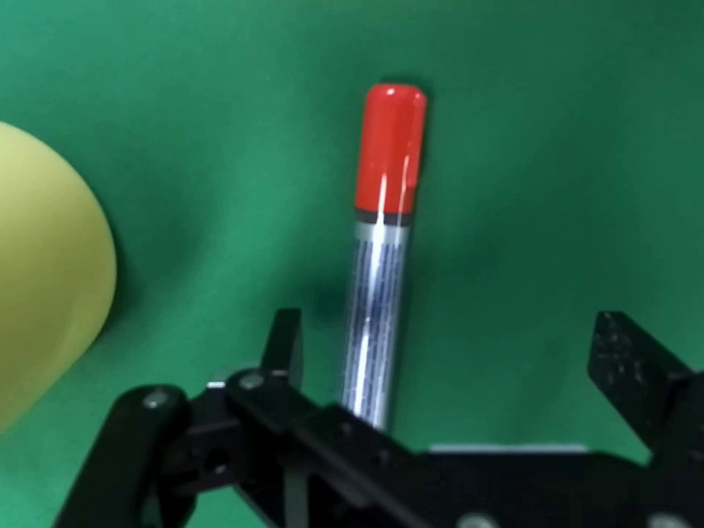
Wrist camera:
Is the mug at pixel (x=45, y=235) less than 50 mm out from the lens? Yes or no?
No
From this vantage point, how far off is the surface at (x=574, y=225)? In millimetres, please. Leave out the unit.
178
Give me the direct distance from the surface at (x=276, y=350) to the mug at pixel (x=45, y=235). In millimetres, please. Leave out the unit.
63
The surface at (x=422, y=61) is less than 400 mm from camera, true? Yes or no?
Yes
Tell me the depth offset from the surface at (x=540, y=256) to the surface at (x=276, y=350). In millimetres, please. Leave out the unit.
-50
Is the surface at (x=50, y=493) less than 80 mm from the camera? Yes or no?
No
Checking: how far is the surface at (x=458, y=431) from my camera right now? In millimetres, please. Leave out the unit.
195
